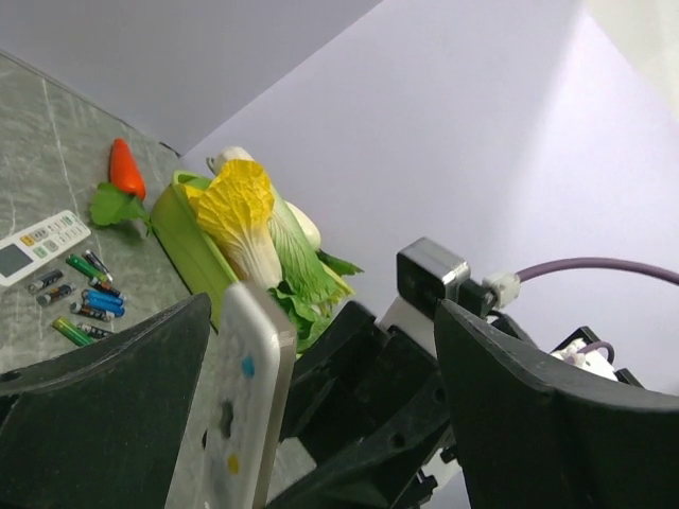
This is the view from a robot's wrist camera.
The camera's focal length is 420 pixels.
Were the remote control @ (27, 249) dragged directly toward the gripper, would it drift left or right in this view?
Right
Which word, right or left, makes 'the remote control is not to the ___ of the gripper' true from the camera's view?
Right
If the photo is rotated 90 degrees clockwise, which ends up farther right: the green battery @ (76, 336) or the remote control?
The remote control
